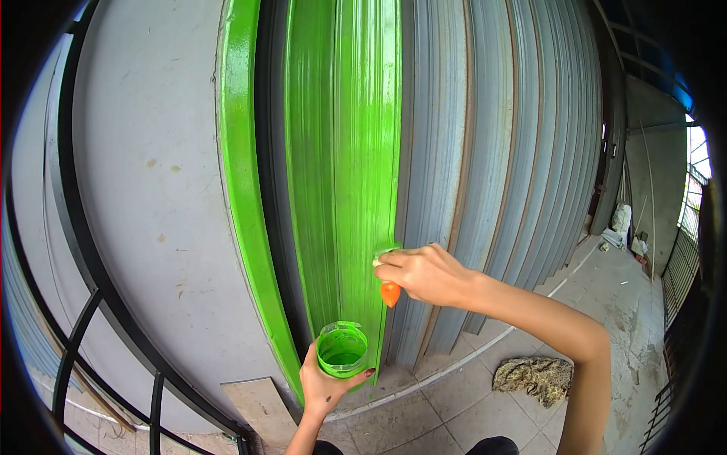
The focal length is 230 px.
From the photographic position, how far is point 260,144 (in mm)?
295

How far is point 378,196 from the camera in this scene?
0.385 meters

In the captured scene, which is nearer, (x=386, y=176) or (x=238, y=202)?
(x=238, y=202)

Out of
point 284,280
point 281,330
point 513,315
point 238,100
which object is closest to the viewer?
point 238,100

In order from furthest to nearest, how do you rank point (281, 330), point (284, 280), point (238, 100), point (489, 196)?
point (489, 196) > point (284, 280) > point (281, 330) > point (238, 100)

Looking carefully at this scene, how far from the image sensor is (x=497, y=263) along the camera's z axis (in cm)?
67.4

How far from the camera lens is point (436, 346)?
769mm

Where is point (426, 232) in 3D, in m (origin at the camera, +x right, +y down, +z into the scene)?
(0.141, -0.006, 0.496)

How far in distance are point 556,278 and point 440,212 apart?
1289 millimetres

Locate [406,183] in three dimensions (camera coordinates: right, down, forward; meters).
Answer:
(0.090, -0.103, 0.451)

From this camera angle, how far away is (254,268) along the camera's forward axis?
11.41 inches

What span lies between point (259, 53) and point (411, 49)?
10.68 inches

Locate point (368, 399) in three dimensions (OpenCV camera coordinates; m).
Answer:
(0.025, 0.541, 0.635)

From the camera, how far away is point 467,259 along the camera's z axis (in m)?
0.592

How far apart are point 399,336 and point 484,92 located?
70.1 centimetres

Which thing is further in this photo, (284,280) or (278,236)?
(284,280)

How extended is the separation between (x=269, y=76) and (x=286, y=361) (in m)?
0.484

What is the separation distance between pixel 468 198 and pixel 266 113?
47.2 cm

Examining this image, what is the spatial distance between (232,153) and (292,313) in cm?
33.1

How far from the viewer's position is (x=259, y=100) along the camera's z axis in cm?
26.8

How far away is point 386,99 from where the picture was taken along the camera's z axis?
311 mm

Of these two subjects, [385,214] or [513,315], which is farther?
[385,214]

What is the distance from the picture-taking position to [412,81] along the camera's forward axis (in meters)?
0.365
